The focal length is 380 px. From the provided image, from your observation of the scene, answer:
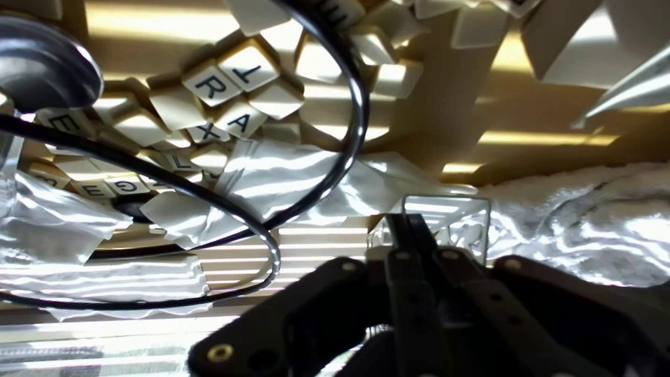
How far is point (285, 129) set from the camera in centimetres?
19.4

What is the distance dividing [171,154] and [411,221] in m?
0.130

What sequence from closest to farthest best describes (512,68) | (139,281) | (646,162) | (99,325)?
(512,68) → (646,162) → (139,281) → (99,325)

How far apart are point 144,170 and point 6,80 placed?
65 millimetres

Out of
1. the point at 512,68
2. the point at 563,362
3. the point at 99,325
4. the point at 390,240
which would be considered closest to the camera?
the point at 563,362

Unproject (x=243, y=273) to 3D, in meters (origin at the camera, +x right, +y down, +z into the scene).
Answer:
(-0.095, 0.082, 0.384)

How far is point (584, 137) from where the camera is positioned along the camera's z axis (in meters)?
0.230

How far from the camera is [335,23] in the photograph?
0.144 m

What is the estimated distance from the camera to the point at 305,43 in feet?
0.492

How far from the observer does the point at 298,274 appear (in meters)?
0.402

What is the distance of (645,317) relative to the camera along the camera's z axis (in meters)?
0.096

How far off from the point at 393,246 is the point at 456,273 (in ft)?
0.092

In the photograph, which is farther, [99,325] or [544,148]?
[99,325]

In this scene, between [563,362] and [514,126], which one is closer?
[563,362]

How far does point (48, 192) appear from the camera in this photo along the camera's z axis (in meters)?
0.214

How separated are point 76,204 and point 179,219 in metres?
0.057

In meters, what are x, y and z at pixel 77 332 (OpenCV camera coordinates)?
(-0.298, 0.162, 0.440)

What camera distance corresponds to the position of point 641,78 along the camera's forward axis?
0.138 m

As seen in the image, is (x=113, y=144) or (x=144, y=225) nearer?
(x=113, y=144)

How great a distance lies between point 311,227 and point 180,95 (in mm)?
162

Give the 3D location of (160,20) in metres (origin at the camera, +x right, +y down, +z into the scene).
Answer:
(-0.065, -0.063, 0.141)

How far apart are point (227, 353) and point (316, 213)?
0.178m

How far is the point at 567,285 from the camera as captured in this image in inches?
4.28
